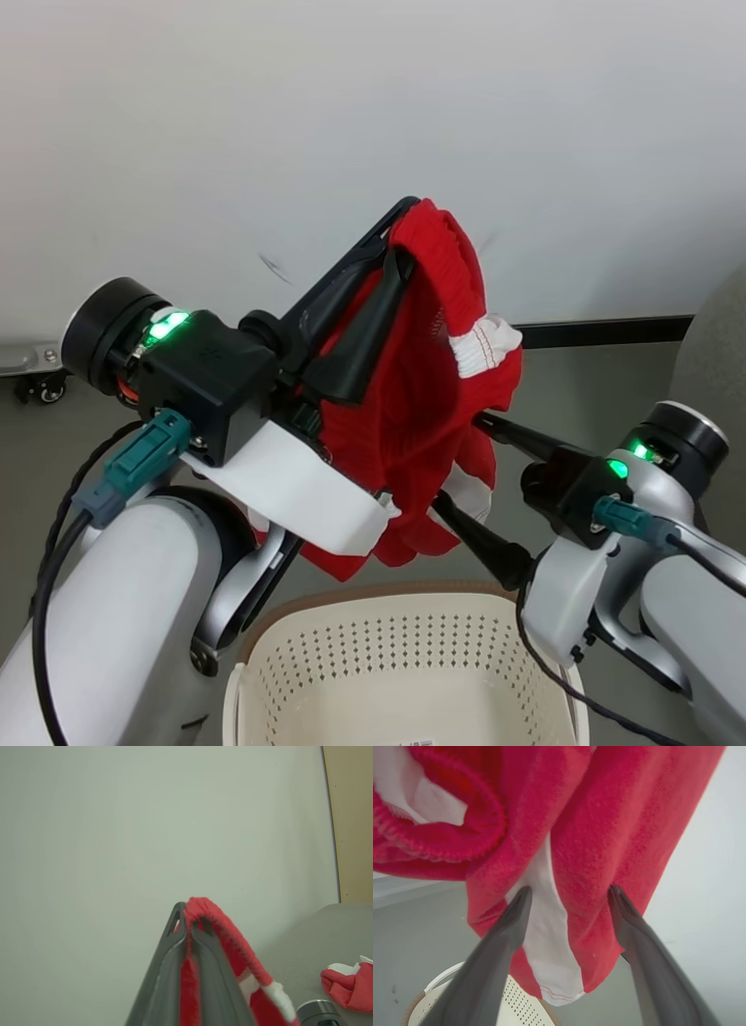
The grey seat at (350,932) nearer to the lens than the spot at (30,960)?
No
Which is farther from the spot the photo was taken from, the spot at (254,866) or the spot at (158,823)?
The spot at (254,866)
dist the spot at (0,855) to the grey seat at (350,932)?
About 51.2 inches
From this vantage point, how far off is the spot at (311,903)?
About 52.5 inches
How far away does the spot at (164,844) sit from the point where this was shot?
About 29.8 inches
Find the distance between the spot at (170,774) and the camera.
About 30.6 inches
